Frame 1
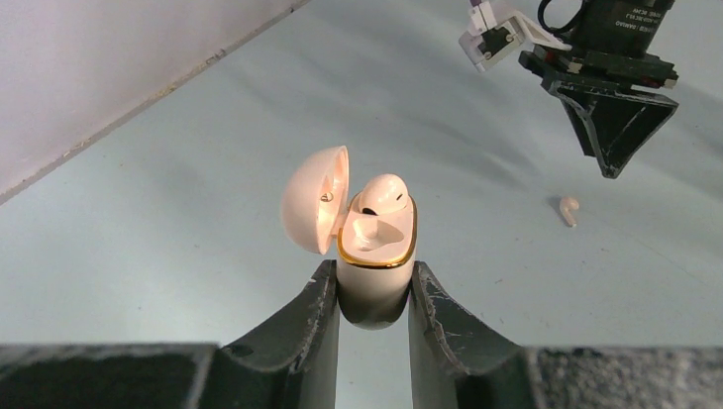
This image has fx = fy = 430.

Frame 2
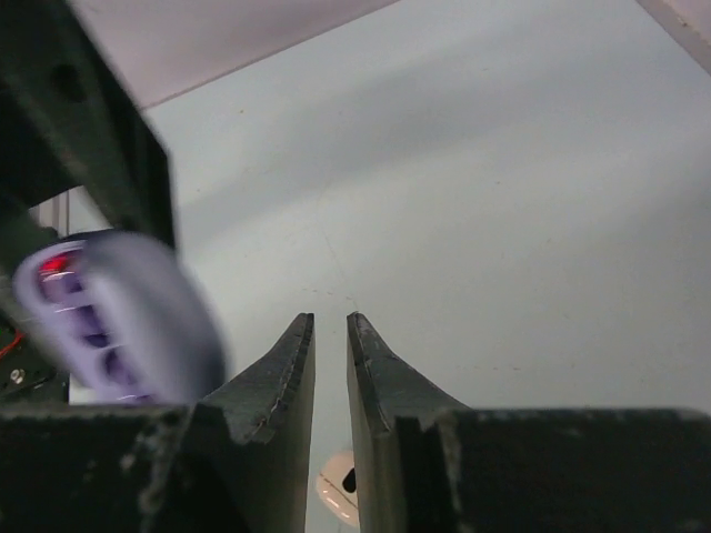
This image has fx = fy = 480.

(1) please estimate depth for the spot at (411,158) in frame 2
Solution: 50.5 centimetres
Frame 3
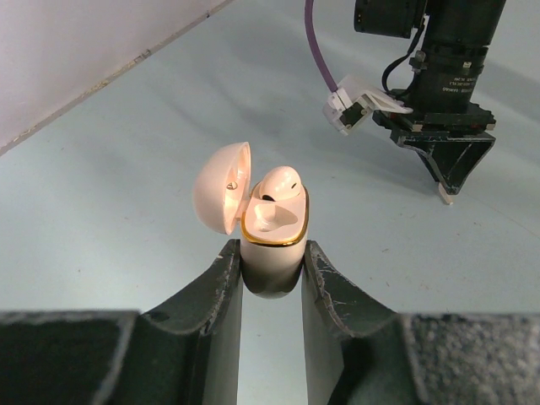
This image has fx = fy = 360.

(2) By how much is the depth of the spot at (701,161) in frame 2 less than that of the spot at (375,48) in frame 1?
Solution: 14.3 centimetres
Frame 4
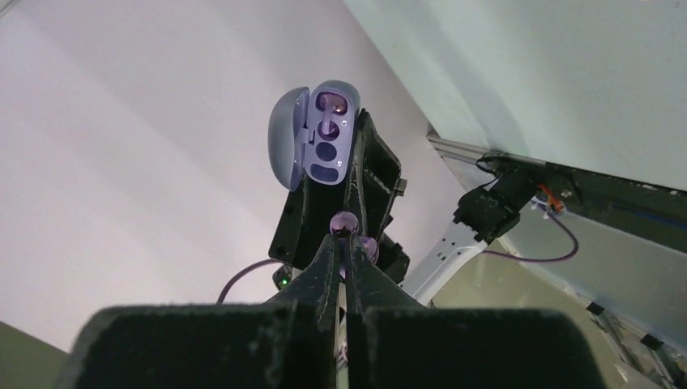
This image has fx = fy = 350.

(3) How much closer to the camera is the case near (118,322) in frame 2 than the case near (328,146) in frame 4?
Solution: 8.8 centimetres
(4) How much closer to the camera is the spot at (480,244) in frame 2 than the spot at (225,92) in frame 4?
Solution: 26.8 centimetres
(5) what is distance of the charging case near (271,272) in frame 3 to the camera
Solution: 12.0 centimetres
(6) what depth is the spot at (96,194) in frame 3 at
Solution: 45.5 centimetres
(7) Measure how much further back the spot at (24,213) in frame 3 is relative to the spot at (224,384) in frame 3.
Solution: 37.0 centimetres
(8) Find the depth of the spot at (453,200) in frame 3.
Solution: 41.4 centimetres
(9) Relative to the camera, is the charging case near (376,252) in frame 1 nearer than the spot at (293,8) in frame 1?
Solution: yes
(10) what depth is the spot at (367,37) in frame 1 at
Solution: 59.2 centimetres
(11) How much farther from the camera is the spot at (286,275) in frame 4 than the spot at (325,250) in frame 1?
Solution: 20.2 centimetres
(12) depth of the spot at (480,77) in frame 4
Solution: 51.6 centimetres
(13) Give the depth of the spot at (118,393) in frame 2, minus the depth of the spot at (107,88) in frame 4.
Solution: -51.6 centimetres
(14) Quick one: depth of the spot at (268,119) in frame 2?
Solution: 57.6 centimetres
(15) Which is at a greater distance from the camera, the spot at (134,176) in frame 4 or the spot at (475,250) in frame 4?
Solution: the spot at (134,176) in frame 4
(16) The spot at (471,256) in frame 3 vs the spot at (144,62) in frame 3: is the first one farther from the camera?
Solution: no
